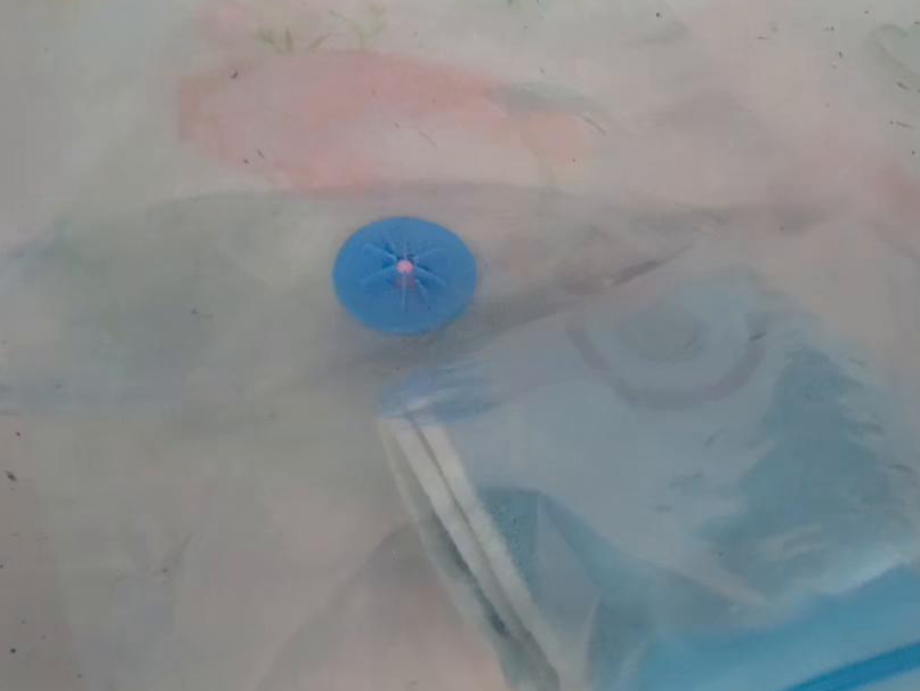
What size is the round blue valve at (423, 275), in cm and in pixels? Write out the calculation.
Actual size: about 5.5 cm
Edge pixels: (332, 275), (477, 275)
Size in pixels = 477 - 332 = 145 px
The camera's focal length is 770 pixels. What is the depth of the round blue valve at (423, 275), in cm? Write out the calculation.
Depth = focal length * actual size / size in pixels = 770 * 5.5 / 145 = 29.2 cm
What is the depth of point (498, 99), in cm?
33.1
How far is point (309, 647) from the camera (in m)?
0.25
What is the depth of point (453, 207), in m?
0.31
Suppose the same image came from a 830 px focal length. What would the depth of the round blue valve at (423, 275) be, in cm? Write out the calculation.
Depth = focal length * actual size / size in pixels = 830 * 5.5 / 145 = 31.5 cm
